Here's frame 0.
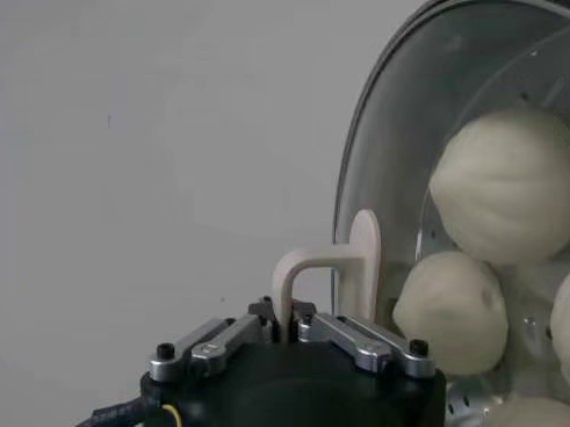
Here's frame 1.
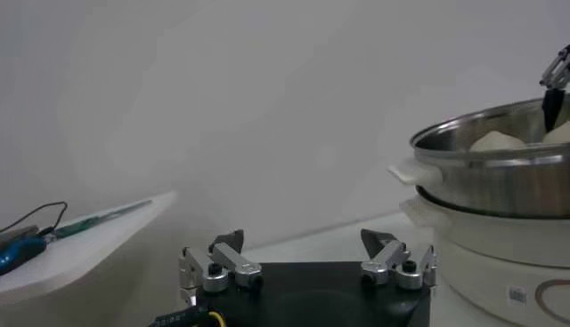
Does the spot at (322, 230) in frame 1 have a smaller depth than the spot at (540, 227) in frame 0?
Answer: No
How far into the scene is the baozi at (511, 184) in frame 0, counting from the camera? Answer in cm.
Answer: 18.3 cm
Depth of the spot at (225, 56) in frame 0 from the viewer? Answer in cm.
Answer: 44.9 cm
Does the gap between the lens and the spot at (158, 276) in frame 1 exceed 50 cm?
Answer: Yes
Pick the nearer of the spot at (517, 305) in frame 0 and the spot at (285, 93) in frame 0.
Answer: The spot at (517, 305) in frame 0
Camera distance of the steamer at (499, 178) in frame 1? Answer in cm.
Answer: 30.0 cm
